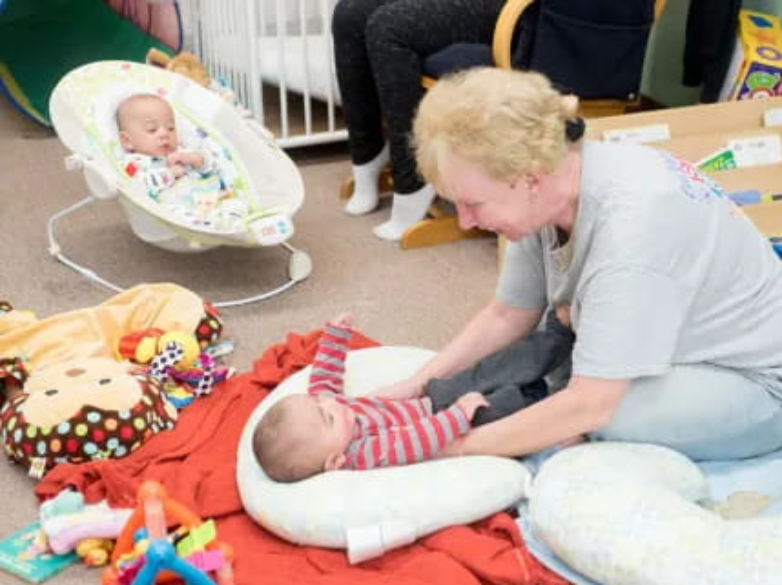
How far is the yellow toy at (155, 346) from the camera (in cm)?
219.9
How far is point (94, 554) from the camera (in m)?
1.716
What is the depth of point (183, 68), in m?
2.988
